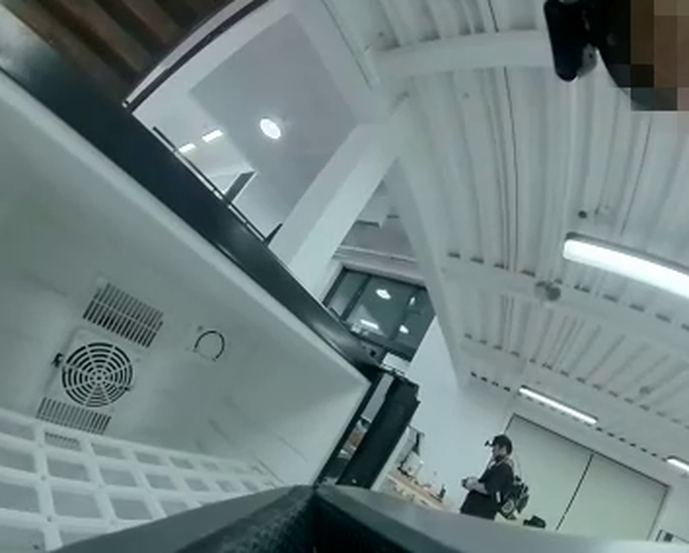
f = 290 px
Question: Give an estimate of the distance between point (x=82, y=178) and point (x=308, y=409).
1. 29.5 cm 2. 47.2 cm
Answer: 1. 29.5 cm

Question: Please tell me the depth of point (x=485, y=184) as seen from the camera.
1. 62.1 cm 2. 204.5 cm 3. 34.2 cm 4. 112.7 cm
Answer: 2. 204.5 cm

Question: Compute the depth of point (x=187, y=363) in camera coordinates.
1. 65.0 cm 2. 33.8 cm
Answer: 2. 33.8 cm

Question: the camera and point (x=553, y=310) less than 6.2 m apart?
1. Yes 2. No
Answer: 1. Yes

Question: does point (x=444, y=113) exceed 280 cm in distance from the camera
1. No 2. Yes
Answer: 1. No

